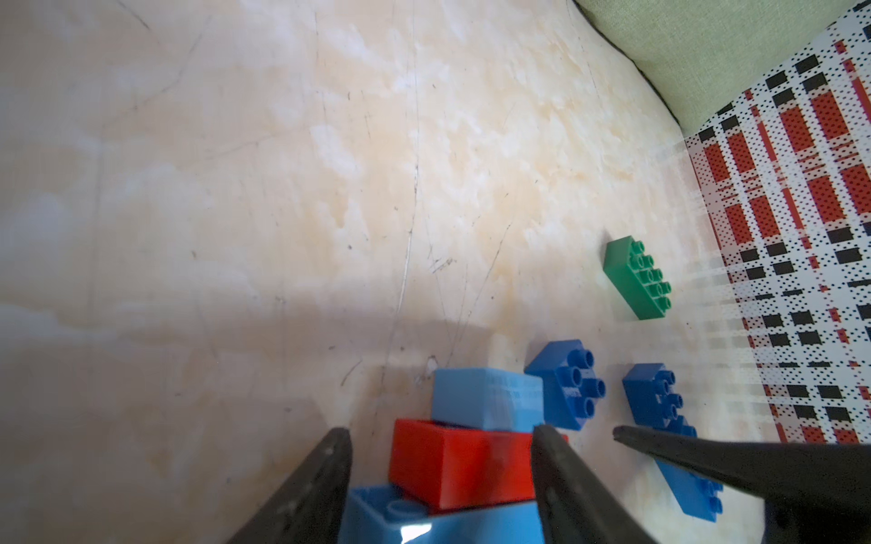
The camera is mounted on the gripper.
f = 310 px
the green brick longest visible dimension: 6.9 cm
